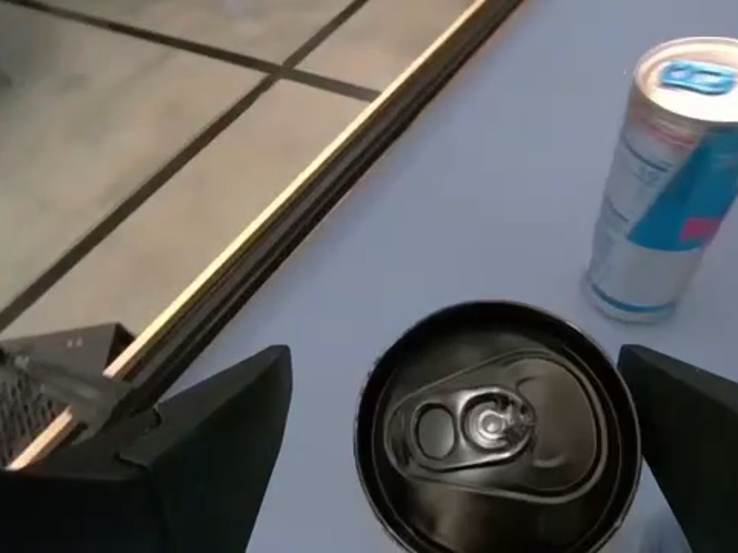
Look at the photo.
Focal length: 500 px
How should I move, left or right, to get my gripper in line with the can near x=714, y=86? -> Right.
how far forward along the tool axis is the can near x=714, y=86 relative to the finger tips
I need it in inches. -> 3.8 inches.
Tell me the up/down offset of the can near x=714, y=86 relative to the end effector's line of sight in the wrist image. I need it in inches. -> Up by 2.4 inches.
